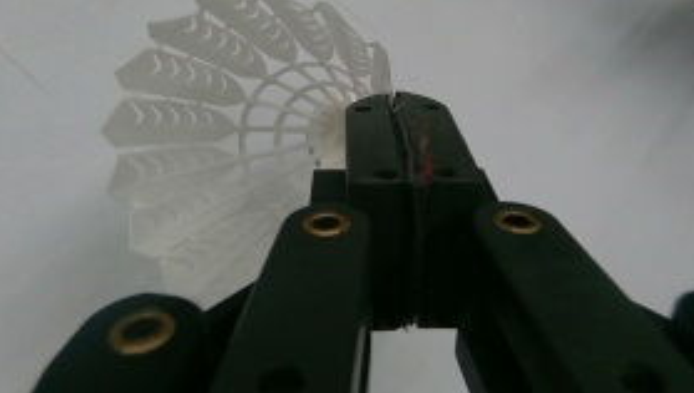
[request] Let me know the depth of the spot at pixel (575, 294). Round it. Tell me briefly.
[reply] Around 0.06 metres.
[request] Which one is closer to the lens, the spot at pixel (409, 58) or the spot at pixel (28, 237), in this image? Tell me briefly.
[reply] Pretty sure it's the spot at pixel (28, 237).
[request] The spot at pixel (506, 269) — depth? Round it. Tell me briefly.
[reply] Somewhere near 0.07 metres.
